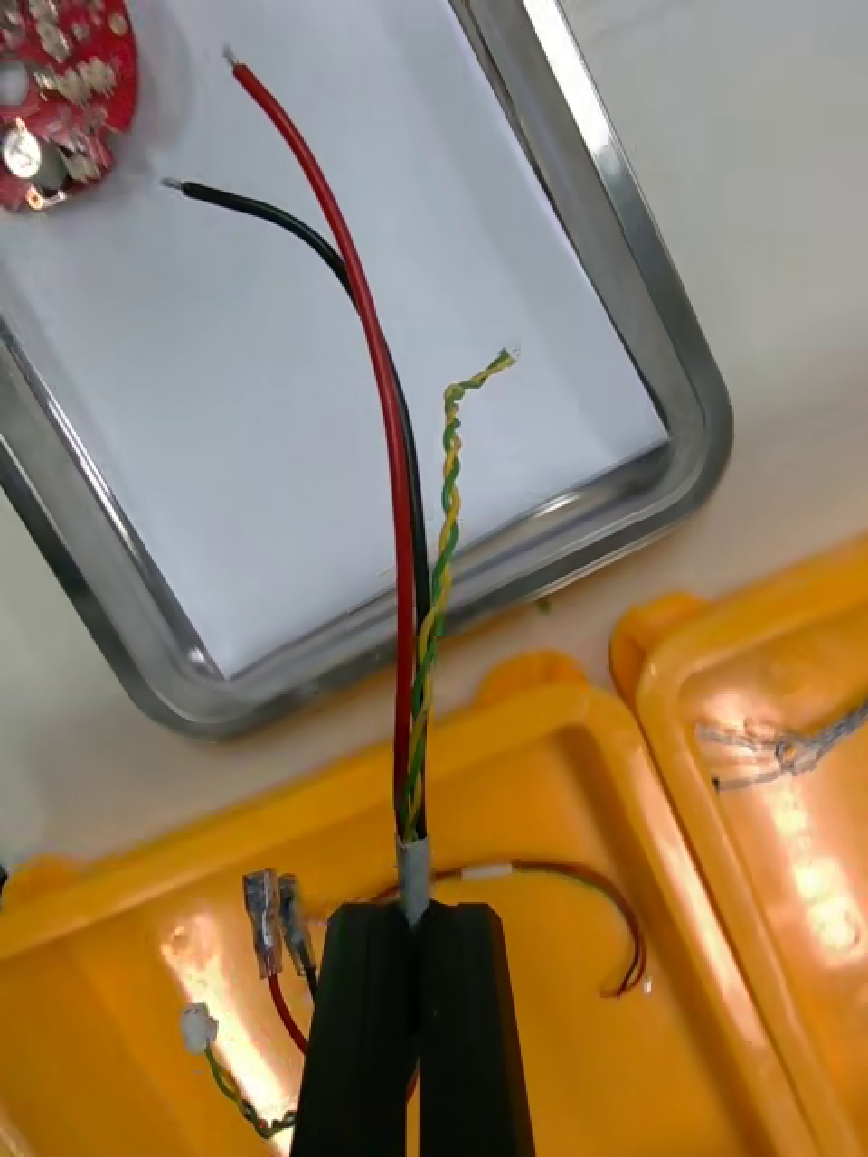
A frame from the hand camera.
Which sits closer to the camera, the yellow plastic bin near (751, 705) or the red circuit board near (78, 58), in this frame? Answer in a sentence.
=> Comparing how far the yellow plastic bin near (751, 705) and the red circuit board near (78, 58) are from the camera, the nearer is the red circuit board.
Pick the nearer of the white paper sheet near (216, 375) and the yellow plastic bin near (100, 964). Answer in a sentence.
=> Between the white paper sheet near (216, 375) and the yellow plastic bin near (100, 964), the one that comes first in depth is the white paper sheet.
